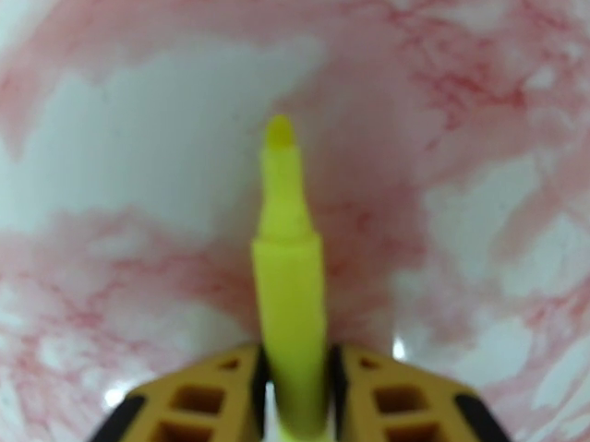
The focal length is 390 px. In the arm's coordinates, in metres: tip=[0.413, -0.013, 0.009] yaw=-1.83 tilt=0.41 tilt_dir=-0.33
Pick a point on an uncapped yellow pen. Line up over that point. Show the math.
Uncapped yellow pen: at (287, 277)
Going straight down, the gripper lands at: (311, 364)
Error right in the picture ≈ -0.005 m
Error up in the picture ≈ 0.029 m
Picture right, in the arm's axes = (cos(yaw), sin(yaw)) = (cos(-1.83), sin(-1.83)) = (-0.256, -0.967)
Picture up, in the arm's axes = (-sin(yaw), cos(yaw)) = (0.967, -0.256)
Move = error right × picture right + error up × picture up = -0.005 × (-0.256, -0.967) + 0.029 × (0.967, -0.256) = (0.029, -0.003) m
New position = tip + move = (0.413, -0.013) + (0.029, -0.003) = (0.442, -0.016) m
Distance to move = √(0.029² + (-0.003)²) = 0.029 m
Lined up before moving (within 0.02 m)? 0.029 ≥ 0.02, so no
